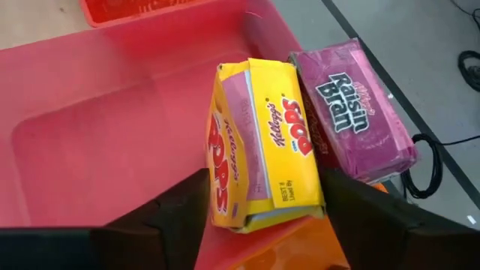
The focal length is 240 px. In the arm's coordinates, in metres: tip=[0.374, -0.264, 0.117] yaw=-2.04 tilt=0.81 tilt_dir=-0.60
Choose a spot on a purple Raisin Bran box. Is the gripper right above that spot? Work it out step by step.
Purple Raisin Bran box: at (361, 138)
Spot straight below the gripper: (264, 178)
Error right in the image: about 0.042 m
Error up in the image: about 0.017 m
Image right, in the arm's axes = (cos(yaw), sin(yaw)) = (cos(-2.04), sin(-2.04)) = (-0.452, -0.892)
Image up, in the arm's axes = (-sin(yaw), cos(yaw)) = (0.892, -0.452)
Move = error right * image right + error up * image up = 0.042 * (-0.452, -0.892) + 0.017 * (0.892, -0.452) = (-0.004, -0.045) m
New position = tip + move = (0.374, -0.264) + (-0.004, -0.045) = (0.370, -0.309) m
Distance to move = sqrt((-0.004)^2 + (-0.045)^2) = 0.045 m
Lined up (within 0.02 m)? 0.045 >= 0.02, so no
